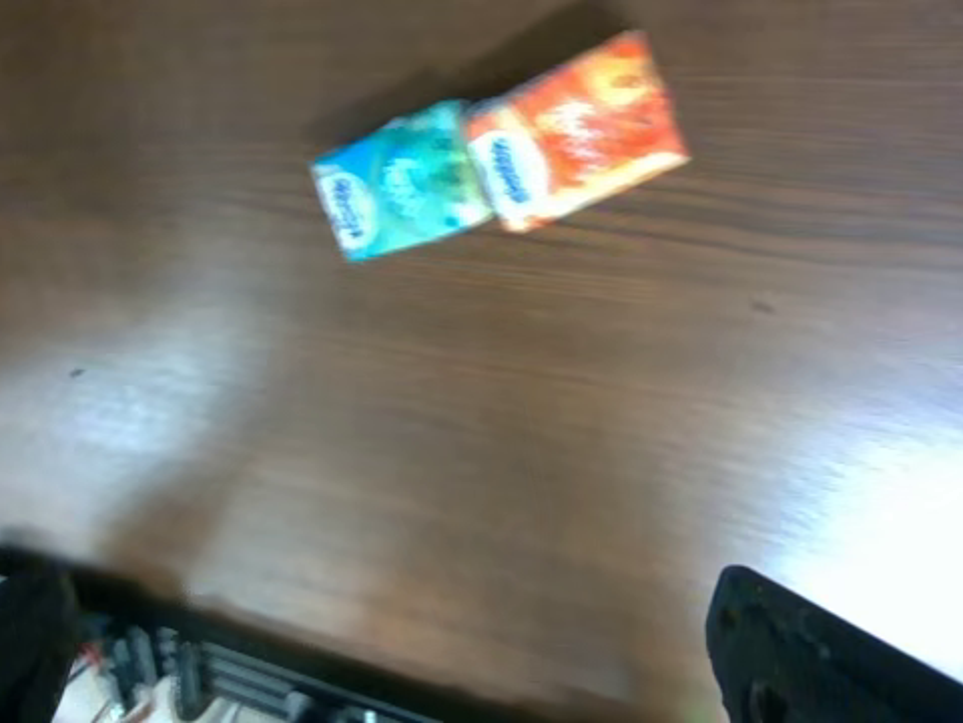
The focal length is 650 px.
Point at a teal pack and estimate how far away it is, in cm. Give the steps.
Location: (398, 181)
Edge pixels: (327, 212), (470, 159)
Apparent span = sqrt((470 - 327)^2 + (212 - 159)^2) = 153 px
Real span: about 7.2 cm
Depth = focal length * real span / apparent span = 650 * 7.2 / 153 = 30.6 cm
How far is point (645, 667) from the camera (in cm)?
37.4
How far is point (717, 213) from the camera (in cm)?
27.8
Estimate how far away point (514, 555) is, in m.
0.380
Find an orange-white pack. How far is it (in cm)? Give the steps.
Location: (576, 137)
Edge pixels: (481, 172), (664, 94)
Apparent span = sqrt((664 - 481)^2 + (172 - 94)^2) = 199 px
Real span: about 7.5 cm
Depth = focal length * real span / apparent span = 650 * 7.5 / 199 = 24.5 cm
